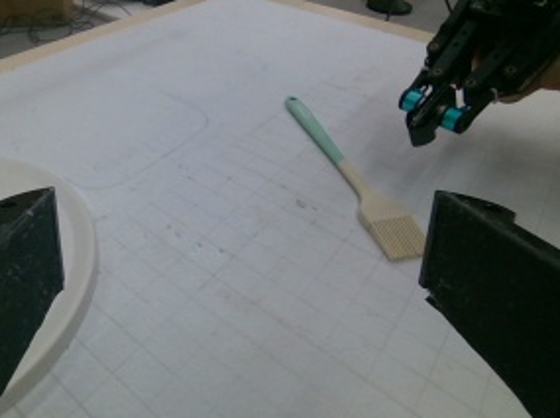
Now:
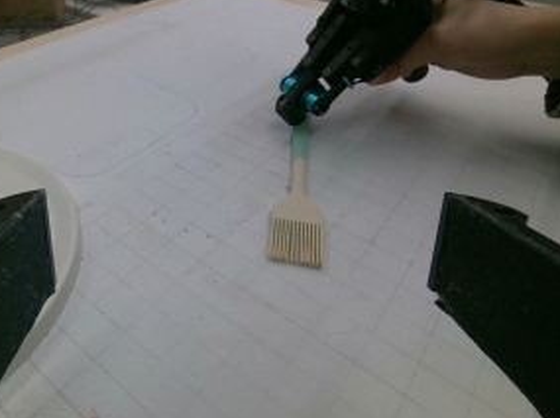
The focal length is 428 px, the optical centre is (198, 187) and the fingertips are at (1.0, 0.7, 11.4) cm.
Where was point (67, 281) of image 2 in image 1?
[86, 295]
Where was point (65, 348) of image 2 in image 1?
[85, 361]
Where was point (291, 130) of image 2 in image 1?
[301, 142]
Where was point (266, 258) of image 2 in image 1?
[277, 273]
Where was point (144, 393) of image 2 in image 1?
[161, 407]
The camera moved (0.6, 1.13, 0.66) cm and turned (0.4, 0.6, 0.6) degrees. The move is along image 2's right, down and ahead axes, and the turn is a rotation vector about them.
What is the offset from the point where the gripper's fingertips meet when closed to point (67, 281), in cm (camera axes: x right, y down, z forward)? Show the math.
Same point in image 1: (86, 295)
Lens distortion: small
Without the rotation = (86, 295) rotated by (-0.4, -0.6, -0.6) degrees = (82, 300)
Shift in y = 300 - 281 = 19 px
Pixels from centre = 300 - 187 = 113 px
Depth = (focal length * move down - pixels from centre * move ahead) / shift = (428 * 1.13 - 113 * 0.66) / 19 = (483.64 - 74.58) / 19 = 409.06 / 19 = 21.5 cm
Right of the camera = (x - centre x) * depth / focal length = (67 - 198) * 21.5 / 428 = -6.6 cm
Down from the camera = (y - centre y) * depth / focal length = (281 - 187) * 21.5 / 428 = 4.7 cm
From the fingertips = (right, down, depth) - fingertips = (-6.6, 4.7, 21.5) - (1.0, 0.7, 11.4) = (-7.6, 4.0, 10.1) cm
If I closed now, would that point be between the fingertips? no
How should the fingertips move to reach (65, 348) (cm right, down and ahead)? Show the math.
Same point in image 1: (85, 361)
Lens distortion: small
Without the rotation = (85, 361) rotated by (-0.4, -0.6, -0.6) degrees = (82, 366)
Shift in y = 366 - 348 = 18 px
Pixels from centre = 366 - 187 = 179 px
Depth = (focal length * move down - pixels from centre * move ahead) / shift = (428 * 1.13 - 179 * 0.66) / 18 = (483.64 - 118.14) / 18 = 365.5 / 18 = 20.3 cm
Right of the camera = (x - centre x) * depth / focal length = (65 - 198) * 20.3 / 428 = -6.3 cm
Down from the camera = (y - centre y) * depth / focal length = (348 - 187) * 20.3 / 428 = 7.6 cm
From the fingertips = (right, down, depth) - fingertips = (-6.3, 7.6, 20.3) - (1.0, 0.7, 11.4) = (-7.3, 6.9, 8.9) cm
If I closed now, would that point be between the fingertips? no
